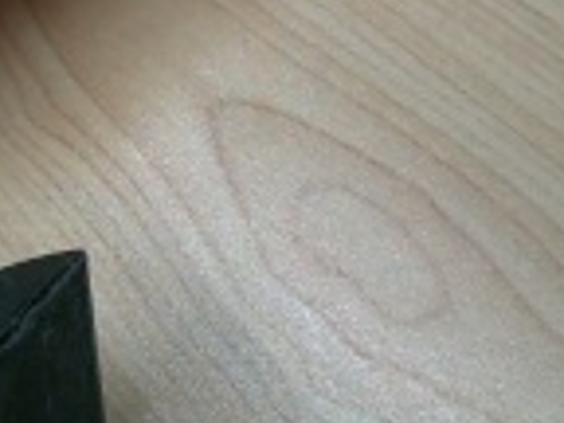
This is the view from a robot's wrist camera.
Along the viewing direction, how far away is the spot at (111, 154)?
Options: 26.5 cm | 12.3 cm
12.3 cm
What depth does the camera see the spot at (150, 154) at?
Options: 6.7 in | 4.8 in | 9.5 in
4.8 in
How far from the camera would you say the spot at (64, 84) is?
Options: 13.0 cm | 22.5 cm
13.0 cm
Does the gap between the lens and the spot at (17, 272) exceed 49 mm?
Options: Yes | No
Yes
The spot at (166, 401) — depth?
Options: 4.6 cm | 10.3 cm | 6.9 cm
10.3 cm
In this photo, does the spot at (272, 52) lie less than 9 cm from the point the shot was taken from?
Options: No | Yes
No
